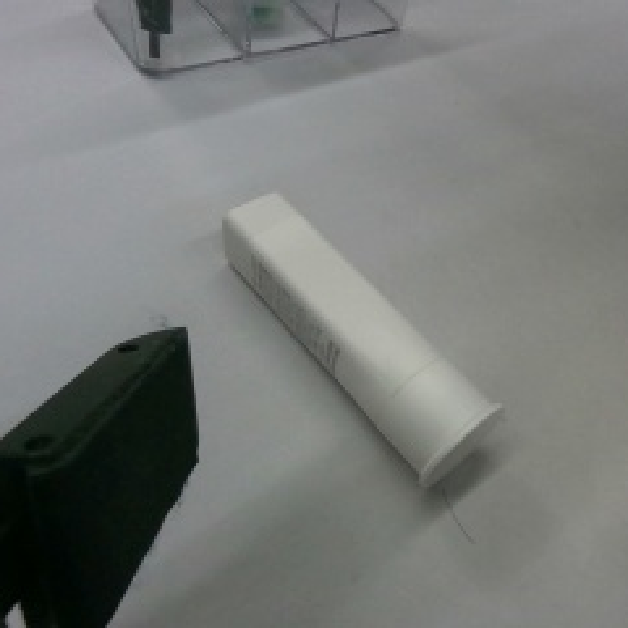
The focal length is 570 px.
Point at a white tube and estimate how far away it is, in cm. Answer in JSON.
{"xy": [354, 336], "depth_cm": 13.6}
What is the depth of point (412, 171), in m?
0.210
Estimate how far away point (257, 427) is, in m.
0.139
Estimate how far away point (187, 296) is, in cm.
15.9
